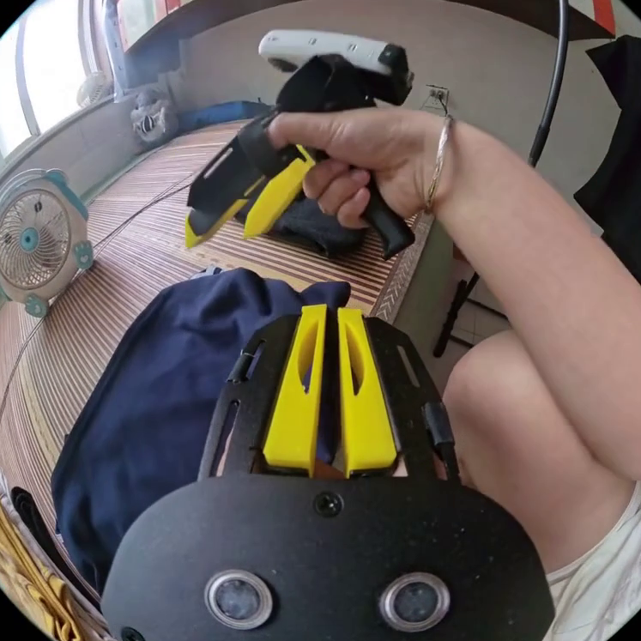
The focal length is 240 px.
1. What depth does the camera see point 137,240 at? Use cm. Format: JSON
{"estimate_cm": 45.5}
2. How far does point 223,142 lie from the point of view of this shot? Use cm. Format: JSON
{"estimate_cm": 78.4}
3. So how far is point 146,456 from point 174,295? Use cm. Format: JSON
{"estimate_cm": 22.2}
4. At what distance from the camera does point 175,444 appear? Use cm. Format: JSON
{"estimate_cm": 22.7}
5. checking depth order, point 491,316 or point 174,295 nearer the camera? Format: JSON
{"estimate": "point 174,295"}
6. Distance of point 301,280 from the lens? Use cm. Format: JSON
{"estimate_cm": 34.8}
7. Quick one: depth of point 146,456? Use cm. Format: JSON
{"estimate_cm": 21.6}
